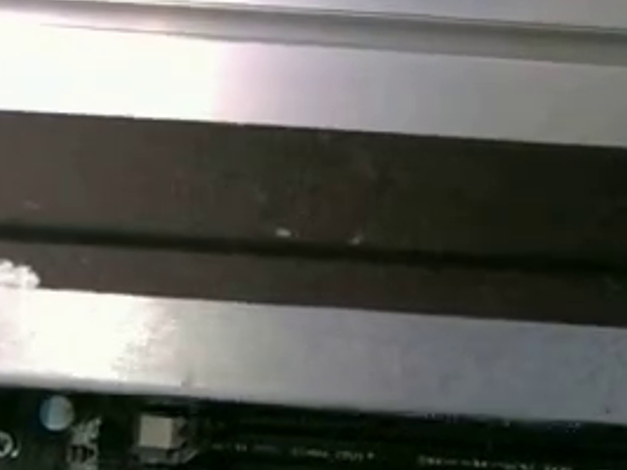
In the comparison between pixel (461, 381) and pixel (17, 38), the closer to the camera is pixel (461, 381).
The real-world distance between pixel (83, 247) and pixel (454, 372) is approximately 2.6 cm.
The depth of pixel (127, 102) is 24.9 cm.
In this image, the depth of pixel (83, 247) is roughly 6.6 cm.
